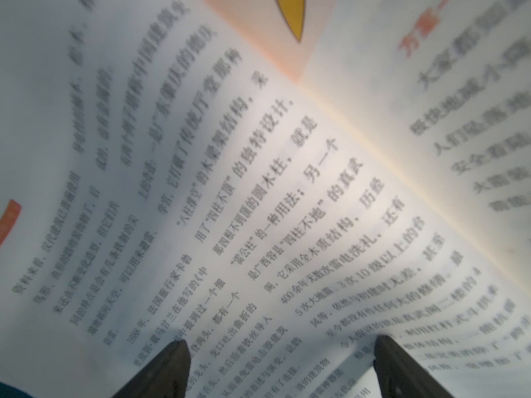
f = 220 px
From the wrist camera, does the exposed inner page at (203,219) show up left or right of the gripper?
Left

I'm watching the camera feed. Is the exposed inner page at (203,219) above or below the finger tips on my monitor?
Above

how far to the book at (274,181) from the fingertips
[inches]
2.4 inches

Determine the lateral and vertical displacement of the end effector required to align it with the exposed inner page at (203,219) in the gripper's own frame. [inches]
Left by 1.2 inches / up by 1.9 inches

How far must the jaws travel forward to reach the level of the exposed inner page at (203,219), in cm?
0.8 centimetres

